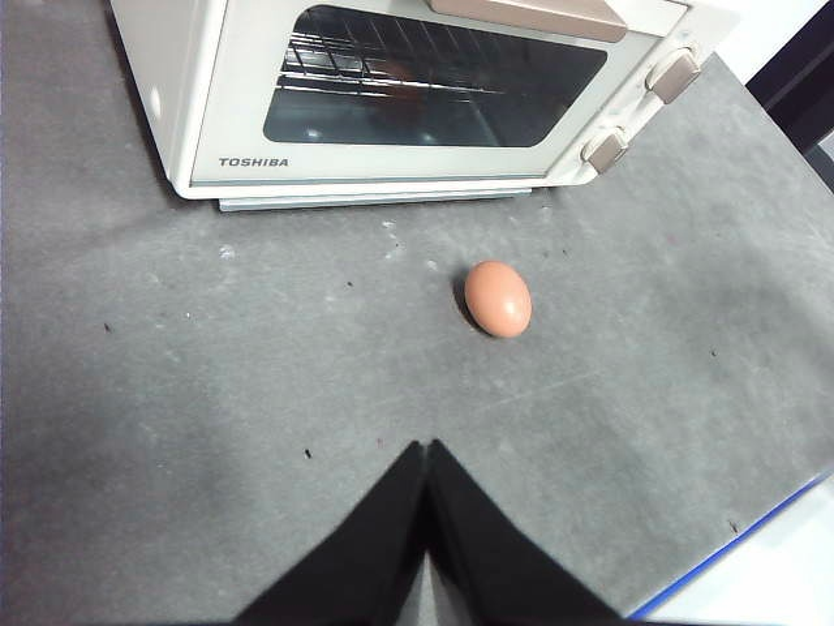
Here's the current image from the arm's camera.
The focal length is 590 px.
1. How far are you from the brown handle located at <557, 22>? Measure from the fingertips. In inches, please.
10.4 in
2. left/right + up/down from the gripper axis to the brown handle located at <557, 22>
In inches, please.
2.6 in right, 4.1 in up
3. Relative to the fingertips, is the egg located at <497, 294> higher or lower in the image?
higher
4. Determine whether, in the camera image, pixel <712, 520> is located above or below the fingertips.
below
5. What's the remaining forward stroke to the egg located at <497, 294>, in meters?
0.287 m
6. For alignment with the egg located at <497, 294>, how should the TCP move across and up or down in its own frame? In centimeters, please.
4.8 cm right, 6.1 cm down
